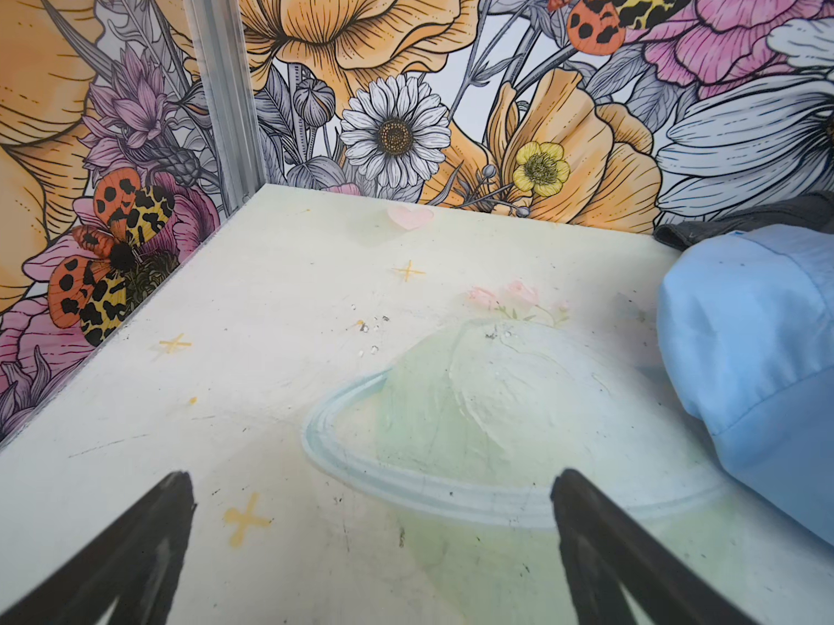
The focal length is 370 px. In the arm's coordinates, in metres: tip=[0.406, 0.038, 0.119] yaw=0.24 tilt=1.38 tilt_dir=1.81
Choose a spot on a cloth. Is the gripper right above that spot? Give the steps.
Cloth: at (788, 313)
Where the gripper would land: (367, 621)
Error right in the picture ≈ 0.220 m
Error up in the picture ≈ 0.099 m
Picture right, in the arm's axes = (cos(yaw), sin(yaw)) = (cos(0.24), sin(0.24)) = (0.971, 0.238)
Picture up, in the arm's axes = (-sin(yaw), cos(yaw)) = (-0.238, 0.971)
Move = error right × picture right + error up × picture up = 0.220 × (0.971, 0.238) + 0.099 × (-0.238, 0.971) = (0.190, 0.148) m
Target = tip + move = (0.406, 0.038) + (0.190, 0.148) = (0.596, 0.186) m
Length of the move = √(0.190² + 0.148²) = 0.241 m
Lined up (within 0.02 m)? 0.241 ≥ 0.02, so no
